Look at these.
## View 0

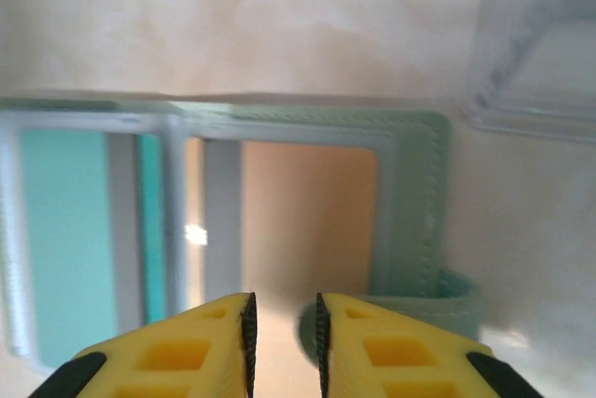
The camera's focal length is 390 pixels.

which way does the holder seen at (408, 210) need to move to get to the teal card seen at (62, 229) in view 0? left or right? left
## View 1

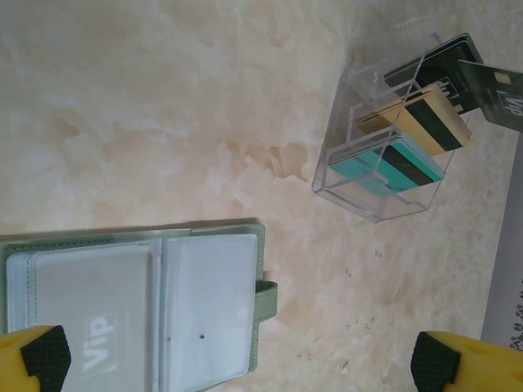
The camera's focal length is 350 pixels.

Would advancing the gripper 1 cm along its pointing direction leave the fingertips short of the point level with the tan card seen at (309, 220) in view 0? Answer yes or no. yes
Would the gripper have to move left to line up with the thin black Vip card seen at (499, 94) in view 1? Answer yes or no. no
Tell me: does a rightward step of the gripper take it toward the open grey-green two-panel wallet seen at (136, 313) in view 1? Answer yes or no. no
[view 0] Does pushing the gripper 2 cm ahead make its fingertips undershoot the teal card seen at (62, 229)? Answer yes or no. yes
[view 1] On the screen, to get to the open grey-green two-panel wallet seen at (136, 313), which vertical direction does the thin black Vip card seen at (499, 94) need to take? down
